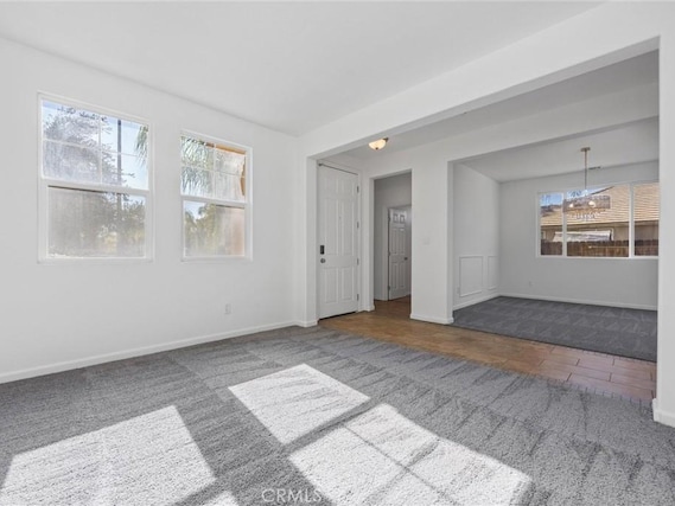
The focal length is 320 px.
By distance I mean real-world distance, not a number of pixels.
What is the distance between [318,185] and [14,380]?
3792mm

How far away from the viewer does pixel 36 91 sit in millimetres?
2703

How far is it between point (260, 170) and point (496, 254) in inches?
221

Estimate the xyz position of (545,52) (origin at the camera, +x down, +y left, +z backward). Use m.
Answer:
(-1.48, -1.54, -2.30)

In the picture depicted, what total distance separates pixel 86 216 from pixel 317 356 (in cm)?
249

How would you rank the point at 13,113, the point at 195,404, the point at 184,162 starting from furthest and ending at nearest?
the point at 184,162 → the point at 13,113 → the point at 195,404

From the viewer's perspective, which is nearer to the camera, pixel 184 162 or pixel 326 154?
pixel 184 162

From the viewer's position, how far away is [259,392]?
2.38m

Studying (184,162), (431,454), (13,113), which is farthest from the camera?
(184,162)

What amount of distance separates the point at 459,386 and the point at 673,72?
244cm

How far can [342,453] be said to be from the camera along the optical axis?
165cm

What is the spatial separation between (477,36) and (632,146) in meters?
4.17

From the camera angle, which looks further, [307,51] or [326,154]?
[326,154]

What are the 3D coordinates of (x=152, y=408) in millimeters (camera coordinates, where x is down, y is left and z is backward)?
(1036, 1229, -2171)

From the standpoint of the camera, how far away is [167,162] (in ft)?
11.2

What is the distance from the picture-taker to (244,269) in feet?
13.2

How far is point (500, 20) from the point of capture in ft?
7.29

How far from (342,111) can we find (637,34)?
2.59 m

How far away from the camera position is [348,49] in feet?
8.45

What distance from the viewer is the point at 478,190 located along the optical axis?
20.7 ft

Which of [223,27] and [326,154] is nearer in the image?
[223,27]

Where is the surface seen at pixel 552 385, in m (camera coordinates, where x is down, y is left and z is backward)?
(1.04, -1.69, -2.43)

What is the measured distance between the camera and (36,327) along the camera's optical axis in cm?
270
